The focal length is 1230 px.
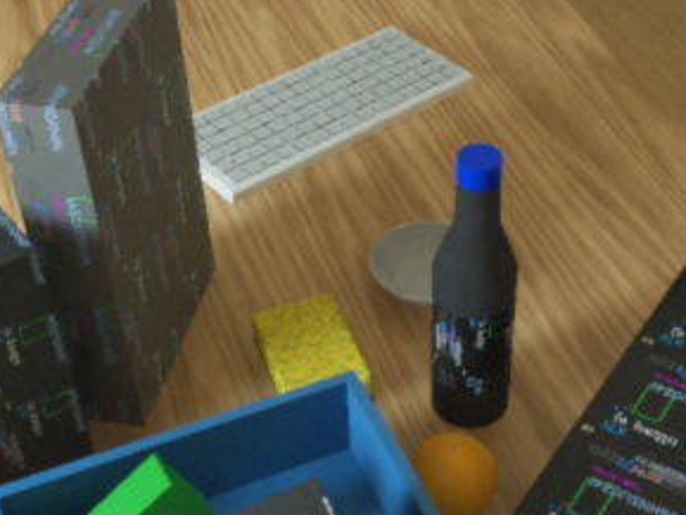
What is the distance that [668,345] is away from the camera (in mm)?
901

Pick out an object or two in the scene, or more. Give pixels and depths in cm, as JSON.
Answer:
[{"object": "keyboard", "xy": [319, 110], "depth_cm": 121.9}]

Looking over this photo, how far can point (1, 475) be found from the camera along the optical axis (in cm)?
85.8

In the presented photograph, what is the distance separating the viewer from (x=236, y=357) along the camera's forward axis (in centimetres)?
99.0

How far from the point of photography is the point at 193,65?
1.320 metres

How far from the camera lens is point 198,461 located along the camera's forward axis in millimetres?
852

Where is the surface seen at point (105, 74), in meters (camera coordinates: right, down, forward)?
(-0.149, -0.115, 0.794)

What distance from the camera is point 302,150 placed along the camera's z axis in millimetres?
1173

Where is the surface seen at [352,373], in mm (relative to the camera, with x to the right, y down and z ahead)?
(7, 82, 867)

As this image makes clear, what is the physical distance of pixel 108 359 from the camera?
0.894 m

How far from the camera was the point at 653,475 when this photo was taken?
809mm
